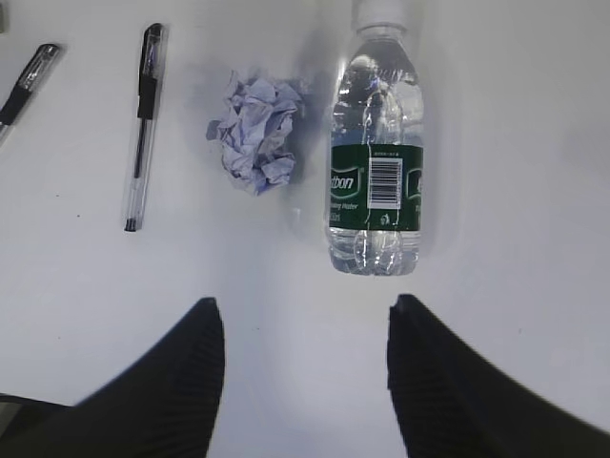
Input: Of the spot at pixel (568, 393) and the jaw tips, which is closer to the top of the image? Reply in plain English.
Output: The jaw tips are closer to the top edge than the spot at pixel (568, 393).
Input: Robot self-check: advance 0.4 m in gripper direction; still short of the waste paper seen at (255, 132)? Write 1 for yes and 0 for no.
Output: 0
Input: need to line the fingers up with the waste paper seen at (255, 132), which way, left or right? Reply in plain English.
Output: Pretty sure it's left.
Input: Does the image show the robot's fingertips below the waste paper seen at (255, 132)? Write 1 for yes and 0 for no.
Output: 1.
